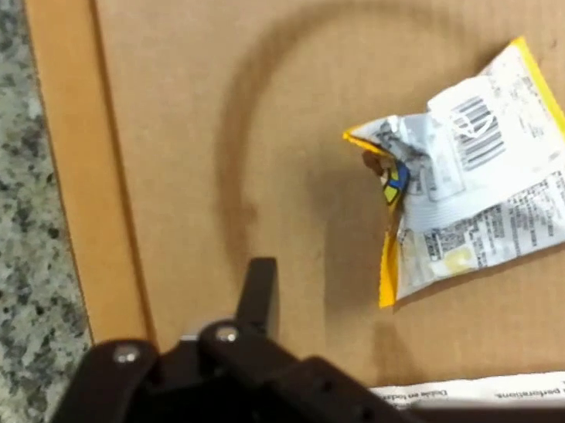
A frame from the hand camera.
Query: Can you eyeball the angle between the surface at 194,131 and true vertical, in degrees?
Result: ~89 degrees
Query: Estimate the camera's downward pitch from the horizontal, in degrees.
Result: ~79 degrees
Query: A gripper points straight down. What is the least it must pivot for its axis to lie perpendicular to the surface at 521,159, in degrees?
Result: ~24 degrees
